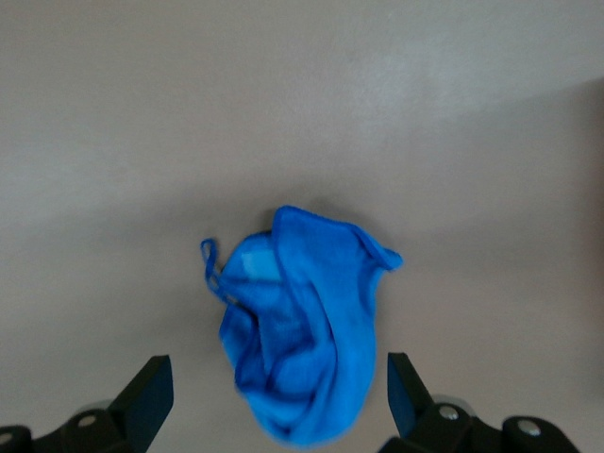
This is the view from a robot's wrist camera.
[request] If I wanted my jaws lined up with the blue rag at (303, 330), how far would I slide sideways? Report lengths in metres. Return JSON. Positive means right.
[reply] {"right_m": 0.011}
